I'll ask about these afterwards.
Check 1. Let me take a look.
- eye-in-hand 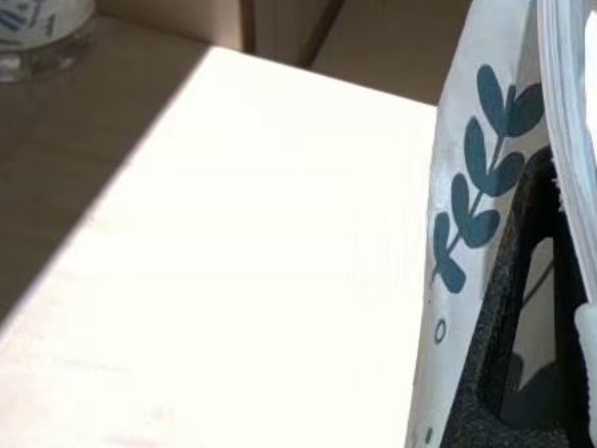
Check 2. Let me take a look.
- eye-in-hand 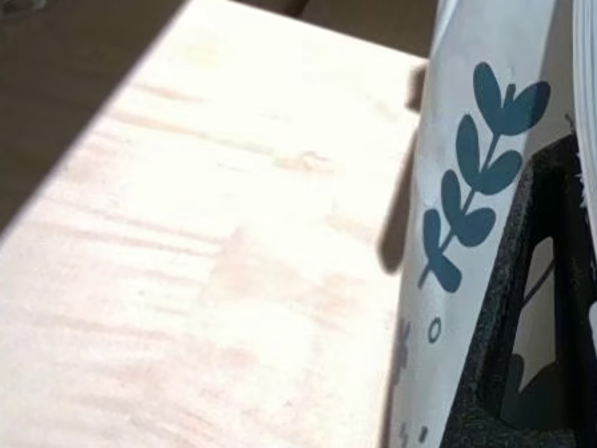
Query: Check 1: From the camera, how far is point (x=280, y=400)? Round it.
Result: Estimated at 35 centimeters.
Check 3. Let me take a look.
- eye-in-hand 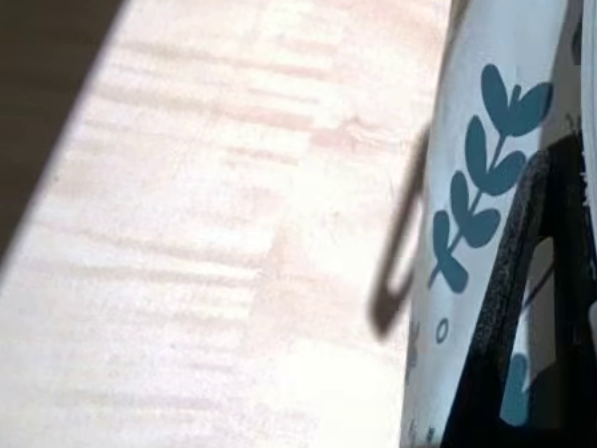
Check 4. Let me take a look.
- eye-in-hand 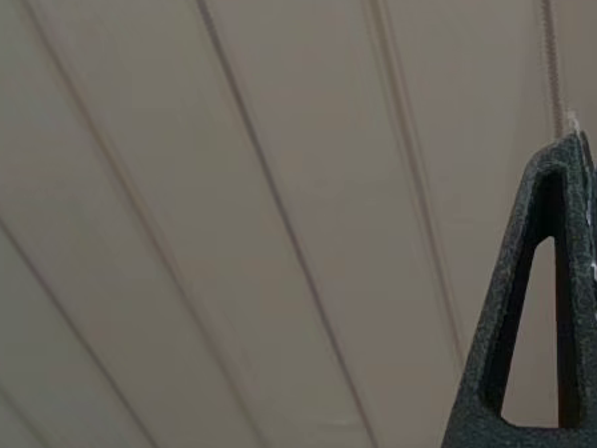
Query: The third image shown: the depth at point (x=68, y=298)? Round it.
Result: The camera is 30 centimeters from point (x=68, y=298).
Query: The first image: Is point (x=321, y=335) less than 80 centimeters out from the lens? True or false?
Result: true
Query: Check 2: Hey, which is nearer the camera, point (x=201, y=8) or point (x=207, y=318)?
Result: Point (x=207, y=318) is nearer the lens.
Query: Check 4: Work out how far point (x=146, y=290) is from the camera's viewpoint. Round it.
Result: Roughly 93 centimeters.
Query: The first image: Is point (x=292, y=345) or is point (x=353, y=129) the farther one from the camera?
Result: My answer is point (x=353, y=129).
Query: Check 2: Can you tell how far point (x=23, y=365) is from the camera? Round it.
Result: It's about 33 centimeters away.
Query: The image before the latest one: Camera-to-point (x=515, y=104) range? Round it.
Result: Point (x=515, y=104) sits about 13 centimeters away.
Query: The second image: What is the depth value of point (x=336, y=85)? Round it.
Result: About 42 centimeters from the camera.
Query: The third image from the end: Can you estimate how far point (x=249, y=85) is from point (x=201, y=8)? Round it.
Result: 6 centimeters
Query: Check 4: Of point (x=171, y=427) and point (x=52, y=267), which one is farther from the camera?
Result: It's point (x=171, y=427).
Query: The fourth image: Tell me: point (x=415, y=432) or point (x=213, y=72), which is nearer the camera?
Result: That's point (x=213, y=72).
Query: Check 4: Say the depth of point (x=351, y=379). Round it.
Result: About 100 centimeters from the camera.
